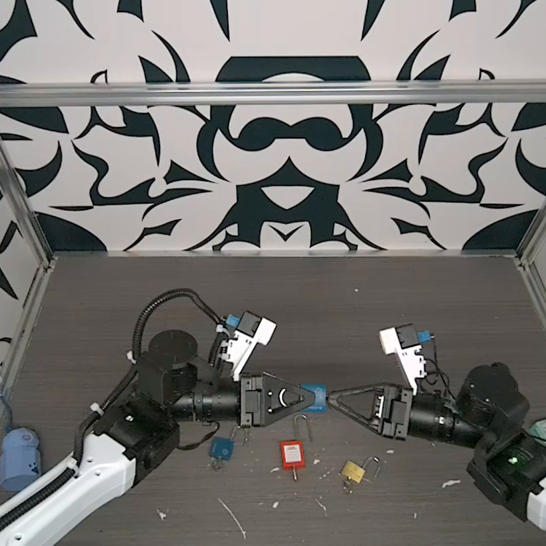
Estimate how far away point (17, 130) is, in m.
1.02
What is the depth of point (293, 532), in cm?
84.1
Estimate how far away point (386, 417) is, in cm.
63.4
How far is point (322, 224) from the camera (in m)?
1.23
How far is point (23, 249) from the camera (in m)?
1.21
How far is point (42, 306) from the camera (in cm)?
118.9
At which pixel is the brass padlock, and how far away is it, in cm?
(356, 472), 89.9 cm
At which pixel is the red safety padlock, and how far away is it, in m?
(292, 454), 0.898 m
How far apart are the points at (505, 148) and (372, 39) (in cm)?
39.2
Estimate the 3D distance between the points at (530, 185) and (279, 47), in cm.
65.5
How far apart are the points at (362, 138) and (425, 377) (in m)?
0.60
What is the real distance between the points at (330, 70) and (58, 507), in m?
0.84
